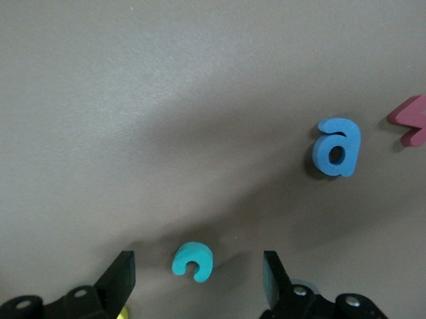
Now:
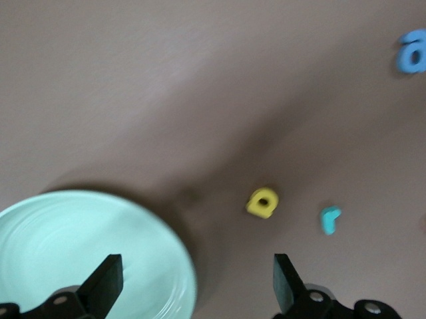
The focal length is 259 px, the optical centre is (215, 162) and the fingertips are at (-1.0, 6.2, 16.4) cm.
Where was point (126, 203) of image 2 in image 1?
out of view
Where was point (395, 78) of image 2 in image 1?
[313, 177]
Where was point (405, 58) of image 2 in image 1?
[324, 154]
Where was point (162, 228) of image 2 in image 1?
out of view
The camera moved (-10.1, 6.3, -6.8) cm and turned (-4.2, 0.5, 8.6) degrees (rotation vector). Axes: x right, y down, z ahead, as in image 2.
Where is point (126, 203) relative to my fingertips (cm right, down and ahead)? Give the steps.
Same point in image 1: out of view, so can't triangulate
Estimated depth ~ 21.0 cm
Right of the camera = (x - centre x) * depth / focal length = (126 - 215) * 21.0 / 259 = -7.2 cm
Down from the camera = (y - centre y) * depth / focal length = (203 - 162) * 21.0 / 259 = 3.3 cm
Offset = (right, down, depth) - fingertips = (-7.2, 3.3, 21.0) - (-1.0, 6.2, 16.4) = (-6.2, -2.9, 4.6) cm
If I closed now, would that point be between the fingertips? no
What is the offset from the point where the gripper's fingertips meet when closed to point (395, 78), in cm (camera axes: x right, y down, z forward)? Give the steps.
Same point in image 1: (313, 177)
Lens distortion: small
Corrected for the turn = (313, 177) rotated by (4.2, -0.5, -8.6) degrees = (310, 143)
Parallax in x = 310 - 395 = -85 px
Pixels from centre = 310 - 215 = 95 px
Depth = (focal length * move right - pixels from centre * move ahead) / parallax = (259 * (-10.1) - 95 * (-6.8)) / (-85) = (-2615.9 - (-646)) / (-85) = -1969.9 / (-85) = 23.2 cm
Right of the camera ~ 16.4 cm
Down from the camera ~ -7.6 cm
Offset = (right, down, depth) - fingertips = (16.4, -7.6, 23.2) - (-1.0, 6.2, 16.4) = (17.4, -13.8, 6.8) cm
If I closed now, would that point be between the fingertips? no
